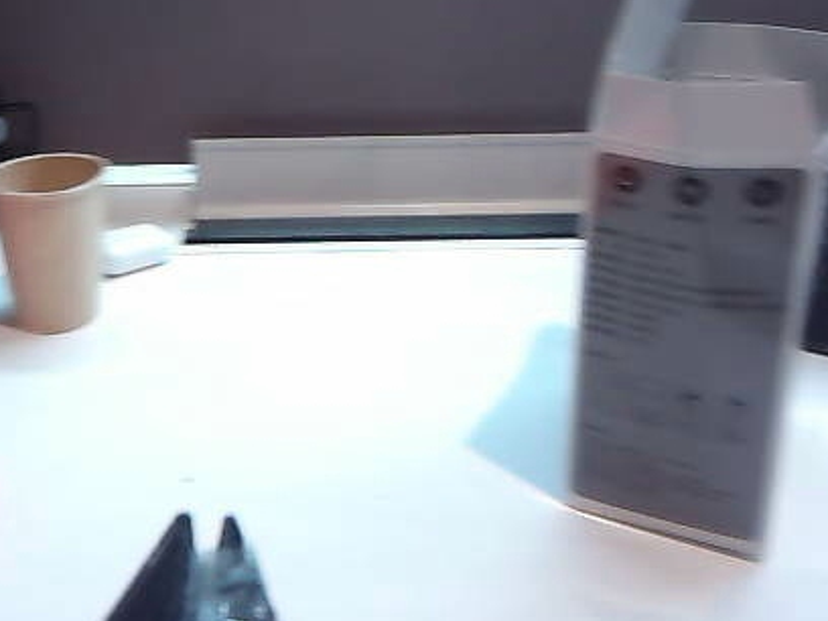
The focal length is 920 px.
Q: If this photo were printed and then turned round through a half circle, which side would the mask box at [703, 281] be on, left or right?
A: left
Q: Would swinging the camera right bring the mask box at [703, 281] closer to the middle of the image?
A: yes
